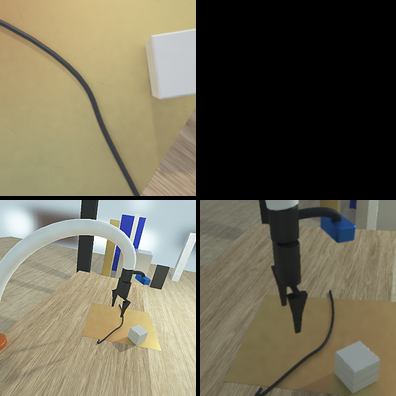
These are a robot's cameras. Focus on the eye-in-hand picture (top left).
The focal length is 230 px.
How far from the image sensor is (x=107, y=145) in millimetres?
274

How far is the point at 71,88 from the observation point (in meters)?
0.273

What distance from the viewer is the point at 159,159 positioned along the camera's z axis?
0.880 ft

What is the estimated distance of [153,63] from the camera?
0.696ft

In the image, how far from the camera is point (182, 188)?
0.882 feet

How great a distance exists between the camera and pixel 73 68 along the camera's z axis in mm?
267

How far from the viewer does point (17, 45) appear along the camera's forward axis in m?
0.276

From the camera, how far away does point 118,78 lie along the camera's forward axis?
0.266 m
